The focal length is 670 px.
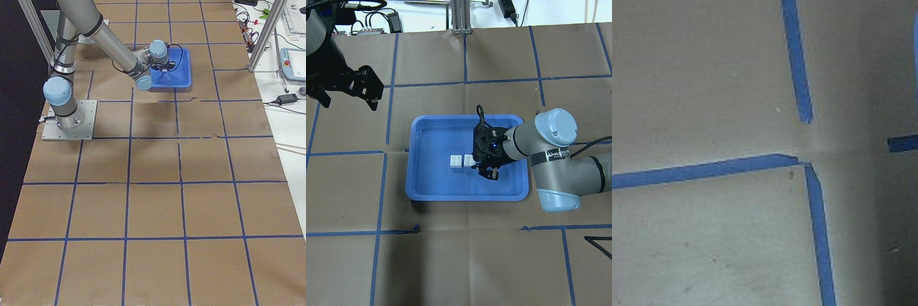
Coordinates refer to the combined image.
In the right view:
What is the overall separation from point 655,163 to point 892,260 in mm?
182

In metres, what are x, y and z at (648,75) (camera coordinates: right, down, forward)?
(-0.079, -0.053, 0.492)

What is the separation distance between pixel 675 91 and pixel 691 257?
0.117 m

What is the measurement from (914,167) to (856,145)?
0.144 ft

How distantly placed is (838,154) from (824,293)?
0.331 feet

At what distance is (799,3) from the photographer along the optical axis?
1.567ft

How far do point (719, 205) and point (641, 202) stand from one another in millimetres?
56

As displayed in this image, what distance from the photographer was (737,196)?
0.485 m

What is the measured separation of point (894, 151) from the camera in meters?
0.470

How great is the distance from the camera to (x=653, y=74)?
1.614 feet

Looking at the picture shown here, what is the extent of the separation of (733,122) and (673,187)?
0.063 meters

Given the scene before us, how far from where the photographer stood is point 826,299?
0.477m

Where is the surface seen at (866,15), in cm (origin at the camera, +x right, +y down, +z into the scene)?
(7.0, -9.5, 47.1)

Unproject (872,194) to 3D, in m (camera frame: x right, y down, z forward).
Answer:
(0.076, 0.029, 0.472)

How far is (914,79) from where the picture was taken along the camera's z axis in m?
0.467

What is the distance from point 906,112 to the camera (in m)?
0.468

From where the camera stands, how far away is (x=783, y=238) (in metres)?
0.481

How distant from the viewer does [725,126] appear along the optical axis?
19.12 inches
